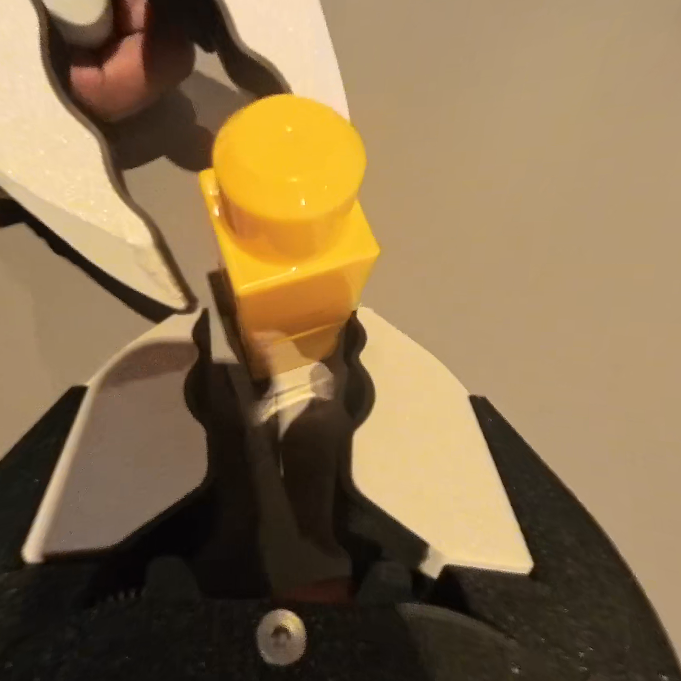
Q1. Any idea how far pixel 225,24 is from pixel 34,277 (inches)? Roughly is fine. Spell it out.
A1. five inches

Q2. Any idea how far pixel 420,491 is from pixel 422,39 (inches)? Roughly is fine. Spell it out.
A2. nine inches

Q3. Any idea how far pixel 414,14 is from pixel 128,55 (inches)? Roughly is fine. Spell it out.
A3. six inches

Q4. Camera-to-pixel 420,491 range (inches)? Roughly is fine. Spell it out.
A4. three inches

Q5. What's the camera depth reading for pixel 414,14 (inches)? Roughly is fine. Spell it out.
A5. nine inches

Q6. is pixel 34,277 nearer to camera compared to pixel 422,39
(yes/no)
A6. yes

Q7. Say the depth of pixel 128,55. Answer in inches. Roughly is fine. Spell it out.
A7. five inches

